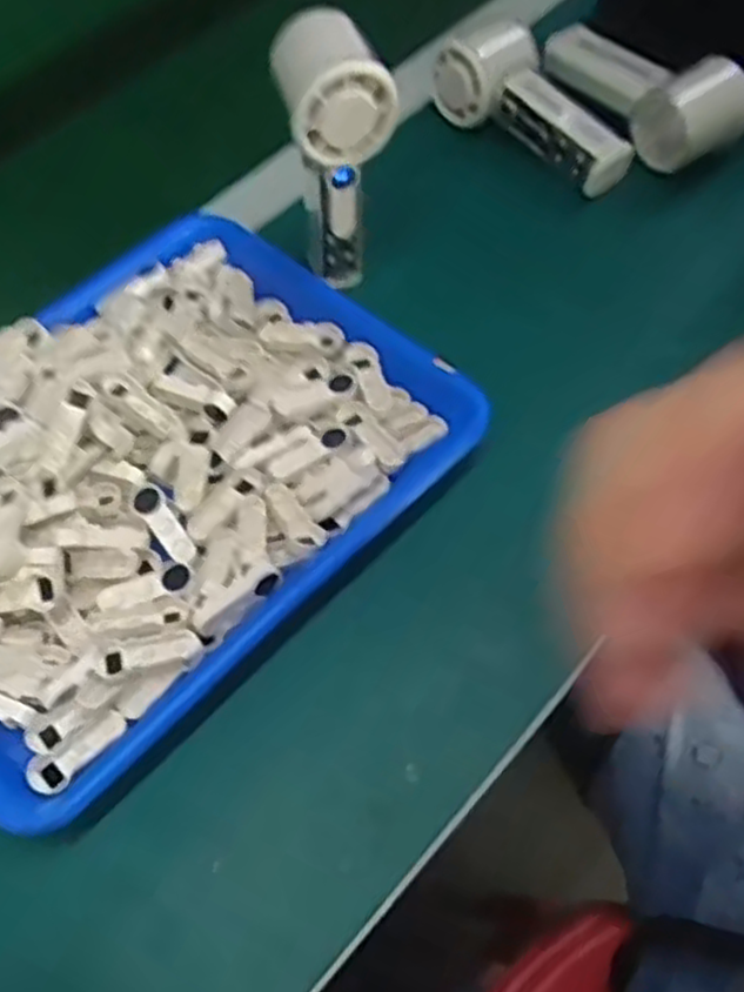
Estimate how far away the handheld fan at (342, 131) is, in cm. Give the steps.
Endpoints: (303, 10), (360, 282)
True span ~ 16.4 cm
Apparent span = sqrt((360 - 303)**2 + (282 - 10)**2) = 278 px
Focal length ~ 880 px
Distance from the camera = focal length * true span / apparent span = 880 * 16.4 / 278 = 51.9 cm
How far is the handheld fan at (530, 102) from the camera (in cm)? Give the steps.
Endpoints: (456, 38), (596, 198)
True span ~ 15.1 cm
Apparent span = sqrt((596 - 456)**2 + (198 - 38)**2) = 213 px
Distance from the camera = focal length * true span / apparent span = 880 * 15.1 / 213 = 62.4 cm
